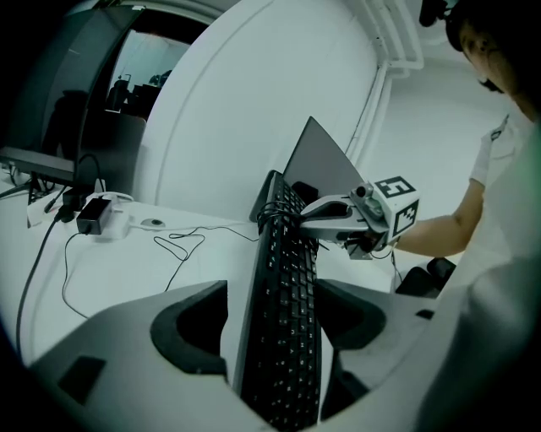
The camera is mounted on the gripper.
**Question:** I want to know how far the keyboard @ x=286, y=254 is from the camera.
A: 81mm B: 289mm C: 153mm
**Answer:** C

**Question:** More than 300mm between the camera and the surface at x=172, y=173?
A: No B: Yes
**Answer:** B

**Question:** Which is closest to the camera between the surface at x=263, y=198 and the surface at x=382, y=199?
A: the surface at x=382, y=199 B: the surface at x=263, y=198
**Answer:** A

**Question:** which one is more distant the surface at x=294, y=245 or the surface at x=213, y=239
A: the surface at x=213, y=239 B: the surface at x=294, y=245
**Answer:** A

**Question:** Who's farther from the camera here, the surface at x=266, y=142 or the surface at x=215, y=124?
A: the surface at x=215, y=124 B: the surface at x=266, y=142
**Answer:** B

